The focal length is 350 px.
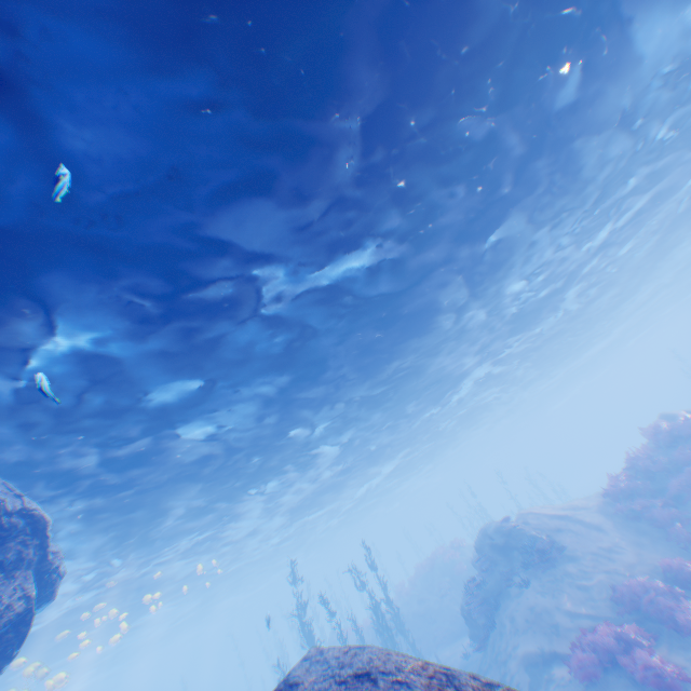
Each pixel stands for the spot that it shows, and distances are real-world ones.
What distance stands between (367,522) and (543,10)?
69.3 m

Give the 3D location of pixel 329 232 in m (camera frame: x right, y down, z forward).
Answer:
(-0.41, -2.94, 9.00)

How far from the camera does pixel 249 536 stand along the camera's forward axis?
29.0 m

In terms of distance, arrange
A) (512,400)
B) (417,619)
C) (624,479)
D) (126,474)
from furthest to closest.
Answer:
(512,400) > (417,619) > (624,479) > (126,474)

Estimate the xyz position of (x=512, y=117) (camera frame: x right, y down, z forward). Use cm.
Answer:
(437, -598, 905)

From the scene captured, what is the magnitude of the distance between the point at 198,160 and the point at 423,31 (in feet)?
16.0

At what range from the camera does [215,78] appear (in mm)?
5535

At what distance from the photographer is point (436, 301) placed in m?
14.5

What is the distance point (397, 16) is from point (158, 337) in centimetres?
847

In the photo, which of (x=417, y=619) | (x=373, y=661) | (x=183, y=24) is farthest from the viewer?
(x=417, y=619)

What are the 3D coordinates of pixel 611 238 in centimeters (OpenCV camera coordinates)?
(1424, -575, 1848)

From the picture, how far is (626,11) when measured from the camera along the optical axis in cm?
832

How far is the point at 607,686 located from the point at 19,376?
17181 millimetres

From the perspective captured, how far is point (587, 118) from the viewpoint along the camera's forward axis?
10500mm

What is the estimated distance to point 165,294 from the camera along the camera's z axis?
802cm

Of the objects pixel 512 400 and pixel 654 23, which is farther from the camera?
pixel 512 400

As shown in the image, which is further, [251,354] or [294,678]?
[251,354]

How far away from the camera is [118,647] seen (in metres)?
37.7

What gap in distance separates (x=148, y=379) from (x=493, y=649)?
16.6 m

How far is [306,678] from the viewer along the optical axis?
4.68 meters

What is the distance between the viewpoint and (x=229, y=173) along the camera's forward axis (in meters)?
6.71

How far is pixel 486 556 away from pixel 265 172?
64.3 ft

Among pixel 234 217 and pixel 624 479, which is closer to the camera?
pixel 234 217
